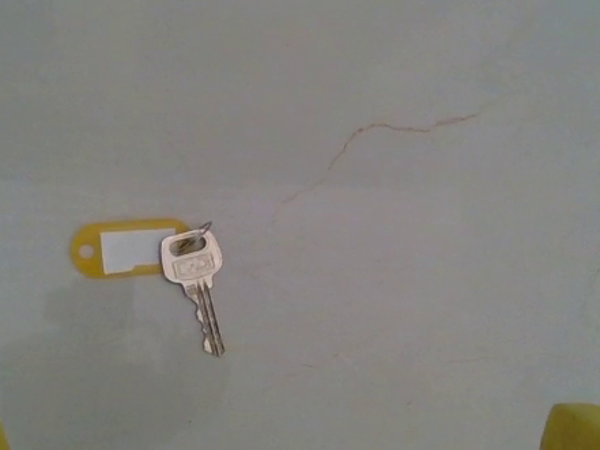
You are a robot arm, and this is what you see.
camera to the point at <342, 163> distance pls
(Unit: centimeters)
That's 25.1 cm.
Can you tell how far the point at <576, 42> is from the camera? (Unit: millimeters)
316 mm, roughly.
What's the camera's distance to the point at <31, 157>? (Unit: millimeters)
Looks like 202 mm.
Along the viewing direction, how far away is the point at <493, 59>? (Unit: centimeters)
I'd say 29.2 cm.
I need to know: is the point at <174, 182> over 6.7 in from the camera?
Yep.
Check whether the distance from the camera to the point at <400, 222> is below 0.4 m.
Yep.
